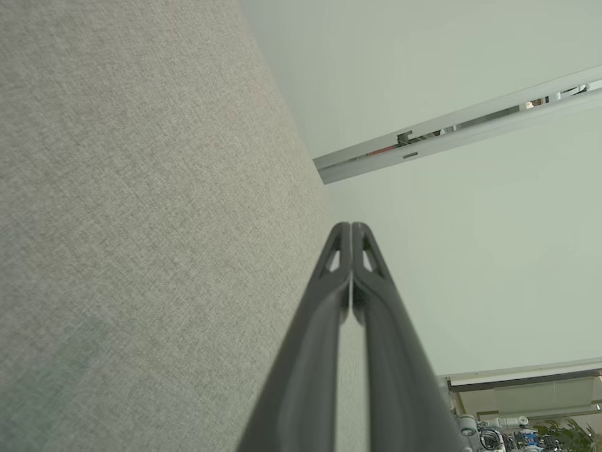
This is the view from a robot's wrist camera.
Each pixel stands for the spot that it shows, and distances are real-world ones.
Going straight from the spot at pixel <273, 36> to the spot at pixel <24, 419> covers 70 centimeters.
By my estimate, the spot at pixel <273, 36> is 63 centimeters from the camera.
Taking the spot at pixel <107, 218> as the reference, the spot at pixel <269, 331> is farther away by 8 centimeters.
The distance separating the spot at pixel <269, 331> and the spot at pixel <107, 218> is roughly 14 centimeters.
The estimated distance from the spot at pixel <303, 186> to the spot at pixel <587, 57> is 63 centimeters.
